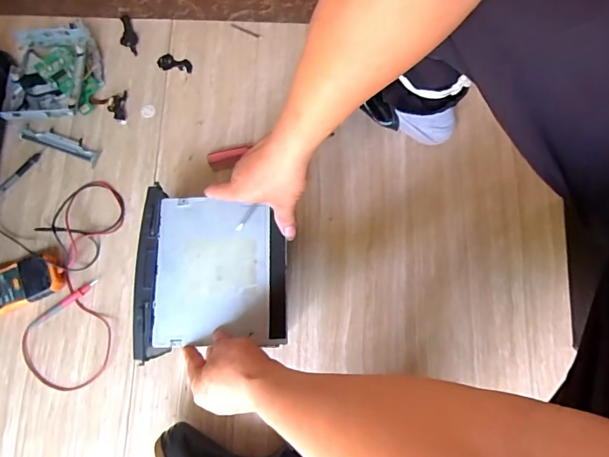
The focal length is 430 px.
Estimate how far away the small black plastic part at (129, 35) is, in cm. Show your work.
Edges: (124, 13), (136, 56)
True span: about 7.3 cm
Apparent span = sqrt((136 - 124)^2 + (56 - 13)^2) = 45 px
Distance from the camera = focal length * true span / apparent span = 430 * 7.3 / 45 = 69.8 cm
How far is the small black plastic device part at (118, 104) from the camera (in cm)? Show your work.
Edges: (125, 90), (123, 123)
True span: about 5.3 cm
Apparent span = sqrt((125 - 123)^2 + (123 - 90)^2) = 33 px
Distance from the camera = focal length * true span / apparent span = 430 * 5.3 / 33 = 69.1 cm
